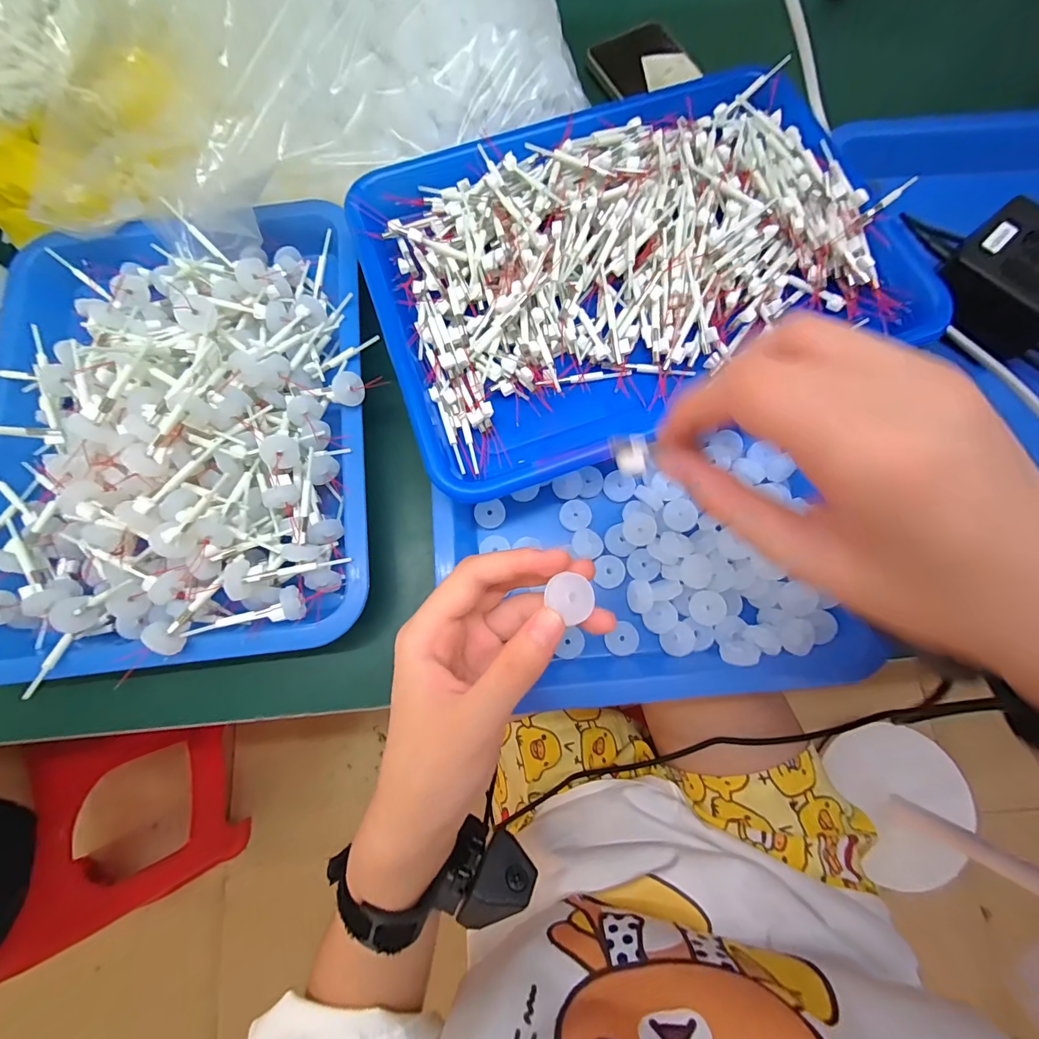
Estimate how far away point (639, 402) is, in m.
0.276
